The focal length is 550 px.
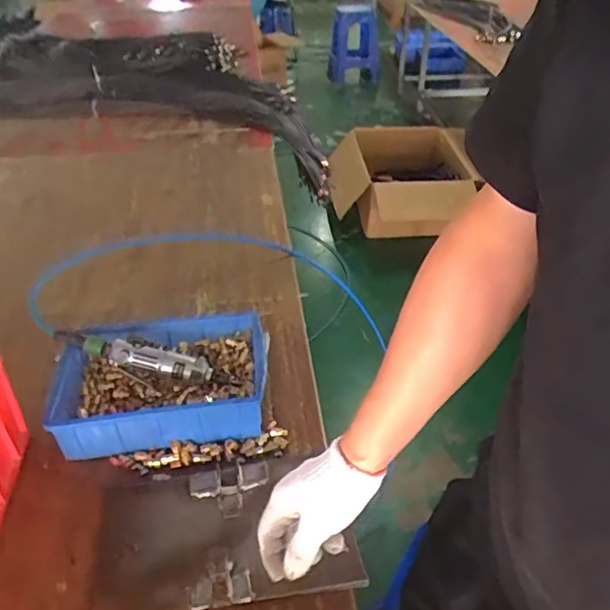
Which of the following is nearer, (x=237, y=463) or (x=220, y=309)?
(x=237, y=463)

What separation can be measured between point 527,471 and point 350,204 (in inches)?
95.31

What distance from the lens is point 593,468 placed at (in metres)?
0.282

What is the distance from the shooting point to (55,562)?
648 mm

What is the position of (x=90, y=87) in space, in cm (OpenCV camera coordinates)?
(-80.6, -81.8, 205.7)

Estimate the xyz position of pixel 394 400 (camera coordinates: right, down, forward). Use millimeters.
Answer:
(82, 88, 504)

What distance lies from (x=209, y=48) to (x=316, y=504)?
2.504m

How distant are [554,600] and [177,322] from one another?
664mm

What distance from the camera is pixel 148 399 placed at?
33.15 inches

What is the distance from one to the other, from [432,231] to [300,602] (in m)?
2.206

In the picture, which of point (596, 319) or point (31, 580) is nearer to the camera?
point (596, 319)

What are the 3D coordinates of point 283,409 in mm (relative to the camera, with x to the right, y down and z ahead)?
(-32, 161, 842)

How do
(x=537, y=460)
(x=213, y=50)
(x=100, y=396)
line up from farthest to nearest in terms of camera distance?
(x=213, y=50), (x=100, y=396), (x=537, y=460)

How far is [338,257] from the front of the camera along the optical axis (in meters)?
2.634

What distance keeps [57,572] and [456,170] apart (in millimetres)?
2443

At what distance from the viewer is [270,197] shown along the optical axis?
1.431 m

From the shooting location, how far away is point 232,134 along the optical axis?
5.775ft

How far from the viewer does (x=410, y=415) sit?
510 mm

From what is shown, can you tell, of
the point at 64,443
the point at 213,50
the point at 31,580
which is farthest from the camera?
the point at 213,50

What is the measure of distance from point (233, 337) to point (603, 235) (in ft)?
2.186

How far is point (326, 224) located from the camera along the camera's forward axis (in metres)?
2.744

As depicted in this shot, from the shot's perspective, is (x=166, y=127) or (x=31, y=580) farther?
(x=166, y=127)

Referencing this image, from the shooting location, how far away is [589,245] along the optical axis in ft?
0.912
